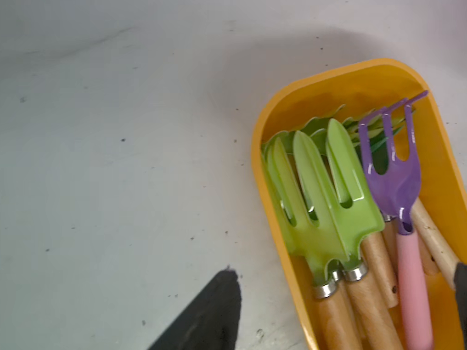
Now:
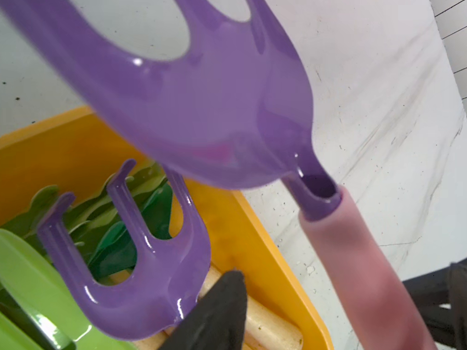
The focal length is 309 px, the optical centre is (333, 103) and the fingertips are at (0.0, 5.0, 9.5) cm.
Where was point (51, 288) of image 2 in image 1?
[349, 163]
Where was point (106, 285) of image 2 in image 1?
[376, 171]
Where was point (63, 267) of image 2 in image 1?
[361, 149]
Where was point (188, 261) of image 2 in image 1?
[407, 181]
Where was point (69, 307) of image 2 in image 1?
[353, 179]
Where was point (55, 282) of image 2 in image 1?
[352, 160]
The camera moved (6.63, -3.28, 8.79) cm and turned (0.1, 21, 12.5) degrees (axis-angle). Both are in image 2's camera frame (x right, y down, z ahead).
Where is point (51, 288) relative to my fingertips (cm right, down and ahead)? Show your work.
Same point in image 1: (349, 163)
Lens distortion: small
With the camera's turn undone = (349, 163) rotated by (-0.1, -21, -12.5) degrees = (247, 174)
Disparity in x = 247 - 51 = 196 px
Pixels from centre = 247 - 333 = -86 px
Depth = (focal length * move right - pixels from centre * move ahead) / disparity = (309 * 6.63 - (-86) * 8.79) / 196 = (2048.67 - (-755.94)) / 196 = 2804.61 / 196 = 14.3 cm
Right of the camera ≈ -13.2 cm
Down from the camera ≈ 8.0 cm
Offset = (right, down, depth) - fingertips = (-13.2, 8.0, 14.3) - (0.0, 5.0, 9.5) = (-13.2, 3.0, 4.8) cm
If I closed now, would that point be between the fingertips? no
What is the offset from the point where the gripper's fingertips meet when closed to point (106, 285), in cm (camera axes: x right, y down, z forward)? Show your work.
Same point in image 1: (376, 171)
Lens distortion: small
With the camera's turn undone = (376, 171) rotated by (-0.1, -21, -12.5) degrees = (276, 174)
Disparity in x = 276 - 106 = 170 px
Pixels from centre = 276 - 333 = -57 px
Depth = (focal length * move right - pixels from centre * move ahead) / disparity = (309 * 6.63 - (-57) * 8.79) / 170 = (2048.67 - (-501.03)) / 170 = 2549.7 / 170 = 15.0 cm
Right of the camera ≈ -11.1 cm
Down from the camera ≈ 8.3 cm
Offset = (right, down, depth) - fingertips = (-11.1, 8.3, 15.0) - (0.0, 5.0, 9.5) = (-11.1, 3.3, 5.5) cm
If I closed now, would that point be between the fingertips? no
